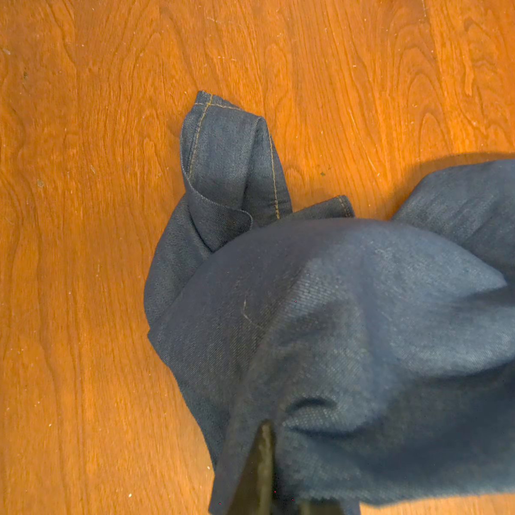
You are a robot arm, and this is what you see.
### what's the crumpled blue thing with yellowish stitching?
a piece of denim-like fabric

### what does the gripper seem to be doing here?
handling some cloth

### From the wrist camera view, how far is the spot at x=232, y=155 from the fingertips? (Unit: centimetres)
21.2

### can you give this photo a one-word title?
denim

